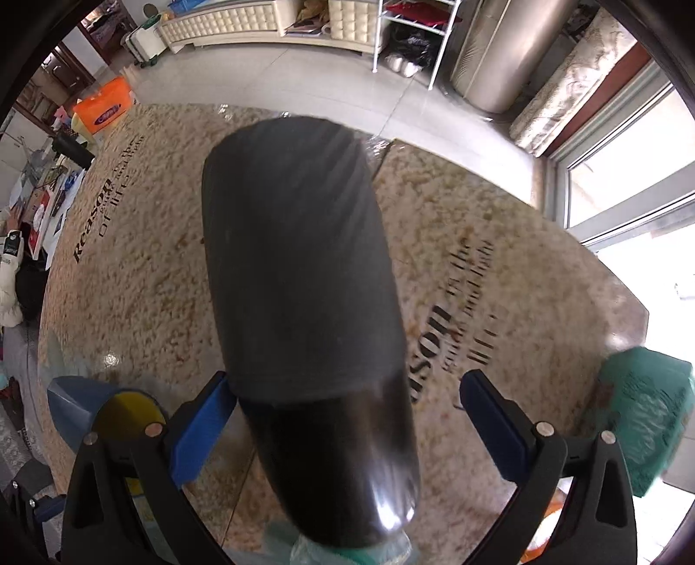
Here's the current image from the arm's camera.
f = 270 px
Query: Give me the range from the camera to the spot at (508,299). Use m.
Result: approx. 0.148 m
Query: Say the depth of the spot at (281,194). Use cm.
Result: approx. 7.7 cm
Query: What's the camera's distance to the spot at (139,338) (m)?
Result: approx. 0.149 m
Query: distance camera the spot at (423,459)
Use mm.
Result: approx. 139 mm
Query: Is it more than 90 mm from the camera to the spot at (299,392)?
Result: nope
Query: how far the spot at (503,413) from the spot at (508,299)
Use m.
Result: approx. 0.097 m
